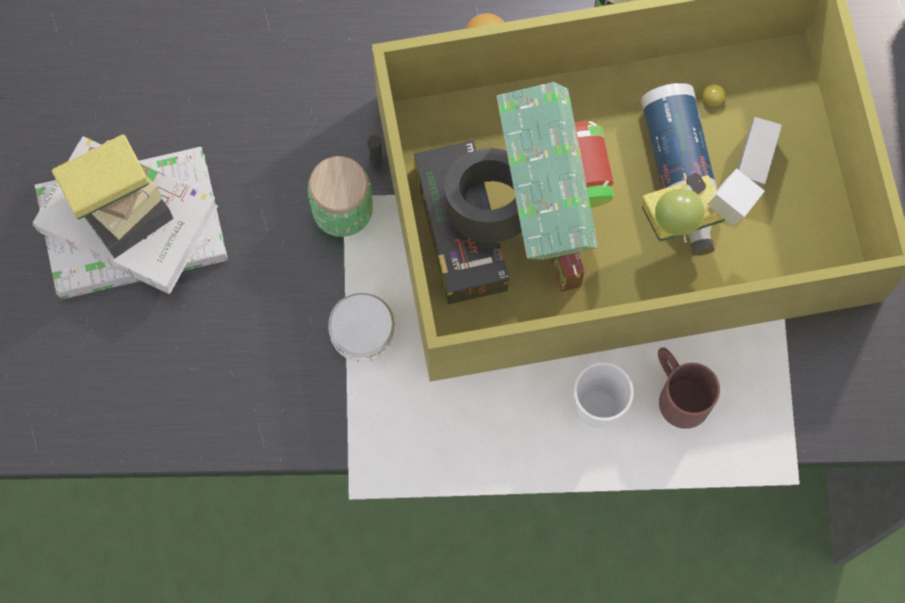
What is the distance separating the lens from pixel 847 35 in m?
2.282

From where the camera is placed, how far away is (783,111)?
95.77 inches

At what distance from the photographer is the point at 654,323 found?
2.253m

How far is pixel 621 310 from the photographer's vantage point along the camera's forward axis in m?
2.182

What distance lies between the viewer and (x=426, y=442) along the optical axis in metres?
2.310

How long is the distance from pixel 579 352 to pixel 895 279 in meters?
0.405

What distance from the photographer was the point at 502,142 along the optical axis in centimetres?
241.9

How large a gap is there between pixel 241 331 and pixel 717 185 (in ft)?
2.148

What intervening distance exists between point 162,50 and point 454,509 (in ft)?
3.580

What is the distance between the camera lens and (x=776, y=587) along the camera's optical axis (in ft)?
10.350

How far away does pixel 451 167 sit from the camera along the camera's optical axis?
229.7 centimetres

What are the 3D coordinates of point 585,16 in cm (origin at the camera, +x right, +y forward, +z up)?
(16.8, 228.8, 35.9)

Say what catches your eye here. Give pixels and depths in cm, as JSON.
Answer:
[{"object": "block", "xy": [735, 197], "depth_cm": 224.3}, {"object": "sponge", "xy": [100, 177], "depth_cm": 219.0}]

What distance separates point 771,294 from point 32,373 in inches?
37.06

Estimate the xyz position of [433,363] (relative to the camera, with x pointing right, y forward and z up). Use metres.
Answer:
(-0.024, 2.240, -0.076)
